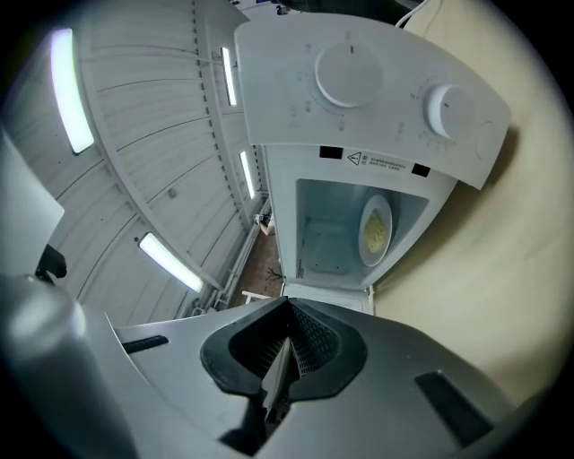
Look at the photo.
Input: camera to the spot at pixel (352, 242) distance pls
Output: 39.4 cm
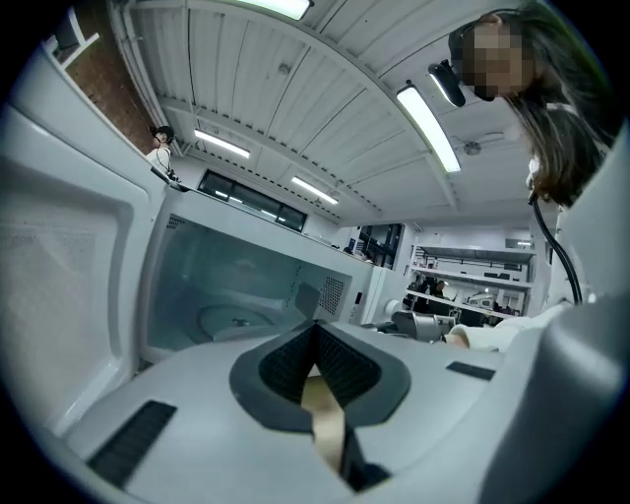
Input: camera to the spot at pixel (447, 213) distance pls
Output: 222.8 cm
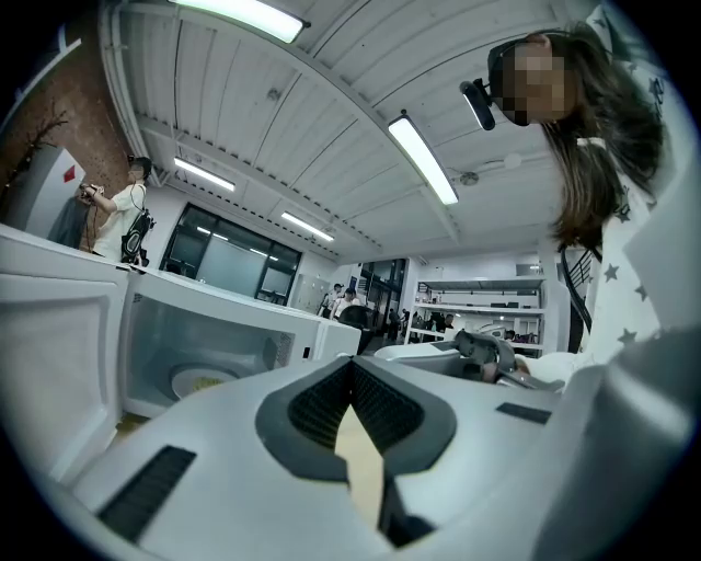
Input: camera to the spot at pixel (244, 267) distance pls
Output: 329.0 cm
